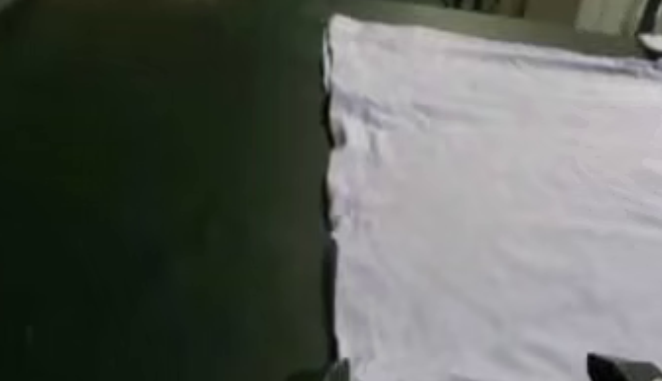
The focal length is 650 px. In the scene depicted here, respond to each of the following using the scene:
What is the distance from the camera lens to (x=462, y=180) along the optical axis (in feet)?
1.262

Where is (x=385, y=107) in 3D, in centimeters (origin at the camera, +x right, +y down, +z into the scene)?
(3.9, -5.7, 45.1)

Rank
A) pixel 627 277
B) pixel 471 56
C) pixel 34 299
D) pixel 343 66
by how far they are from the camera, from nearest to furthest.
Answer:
pixel 34 299 → pixel 627 277 → pixel 343 66 → pixel 471 56

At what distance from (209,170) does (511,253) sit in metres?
0.173

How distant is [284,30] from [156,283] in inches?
12.10

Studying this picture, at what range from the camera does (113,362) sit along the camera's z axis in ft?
0.867

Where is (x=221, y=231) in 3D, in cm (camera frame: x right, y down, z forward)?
(-5.2, 2.1, 33.5)

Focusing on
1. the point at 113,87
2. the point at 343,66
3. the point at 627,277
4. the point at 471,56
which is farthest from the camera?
the point at 471,56

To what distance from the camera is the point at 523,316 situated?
290 mm

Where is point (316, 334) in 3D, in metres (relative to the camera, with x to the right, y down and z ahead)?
(-0.006, 0.062, 0.282)

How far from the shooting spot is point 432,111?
0.456 meters

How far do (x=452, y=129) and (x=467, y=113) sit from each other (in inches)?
1.21

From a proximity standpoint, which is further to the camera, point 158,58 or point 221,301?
point 158,58

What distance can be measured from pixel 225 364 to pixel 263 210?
0.339ft

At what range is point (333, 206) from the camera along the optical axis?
35.4cm

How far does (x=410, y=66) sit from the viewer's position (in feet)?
1.681

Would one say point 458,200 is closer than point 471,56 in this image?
Yes

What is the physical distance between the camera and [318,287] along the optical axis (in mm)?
307

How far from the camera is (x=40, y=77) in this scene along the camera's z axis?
1.466 feet

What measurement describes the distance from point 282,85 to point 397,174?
0.428 feet

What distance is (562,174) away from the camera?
1.321ft

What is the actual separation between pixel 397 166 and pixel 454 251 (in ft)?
0.264
